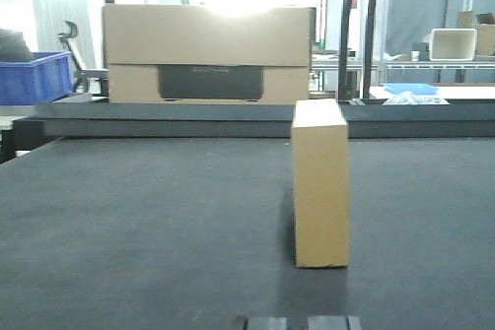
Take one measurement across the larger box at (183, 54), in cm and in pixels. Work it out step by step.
Actual size ≈ 45.0 cm
Edge pixels: (106, 53), (310, 56)
Size in pixels = √((310 − 106)² + (56 − 53)²) = 204 px
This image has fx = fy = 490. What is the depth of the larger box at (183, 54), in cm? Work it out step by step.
Distance = focal length × actual size / size in pixels = 490 × 45.0 / 204 = 108.1 cm
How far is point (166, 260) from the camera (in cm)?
52.6
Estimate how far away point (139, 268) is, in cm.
50.6
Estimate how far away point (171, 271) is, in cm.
50.1
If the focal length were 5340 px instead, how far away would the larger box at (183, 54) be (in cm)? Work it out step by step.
Distance = focal length × actual size / size in pixels = 5340 × 45.0 / 204 = 1177.9 cm
